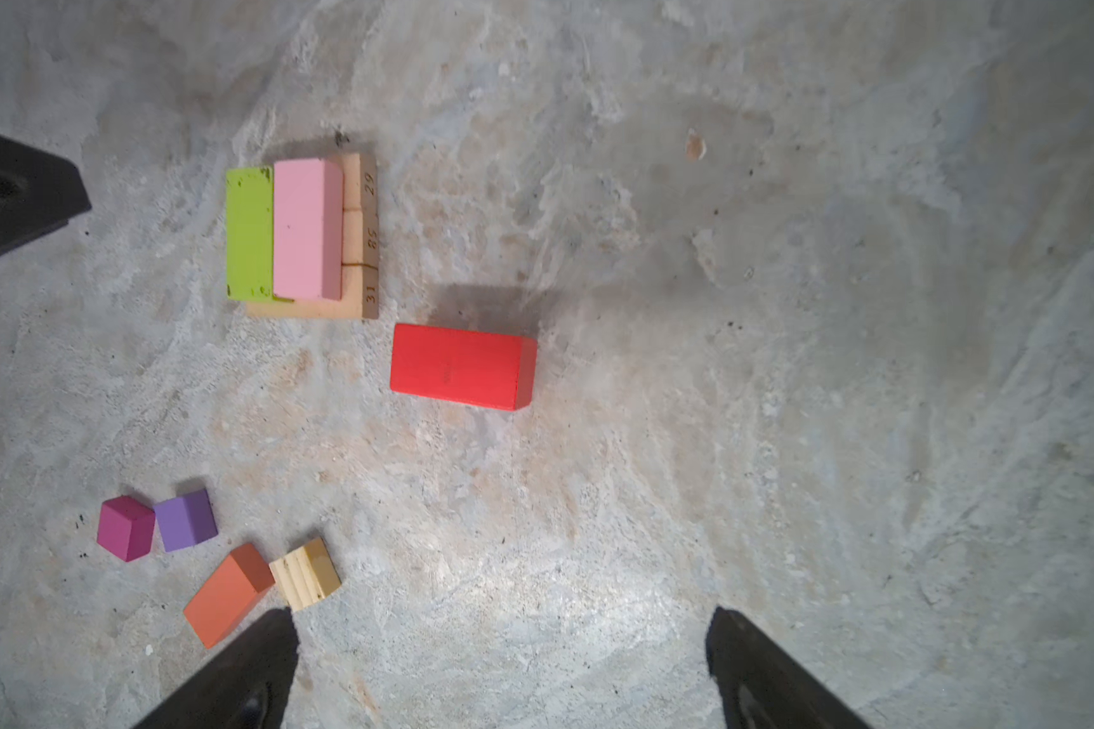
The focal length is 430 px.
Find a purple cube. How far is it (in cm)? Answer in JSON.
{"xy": [184, 513], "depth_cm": 26.5}
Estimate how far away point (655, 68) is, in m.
0.179
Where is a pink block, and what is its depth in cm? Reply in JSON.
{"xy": [306, 180], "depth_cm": 20.2}
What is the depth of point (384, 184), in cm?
22.2
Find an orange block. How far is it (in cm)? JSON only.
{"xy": [238, 585], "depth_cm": 25.4}
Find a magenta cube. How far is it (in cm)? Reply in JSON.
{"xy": [124, 524], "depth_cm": 28.1}
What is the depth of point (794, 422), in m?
0.174
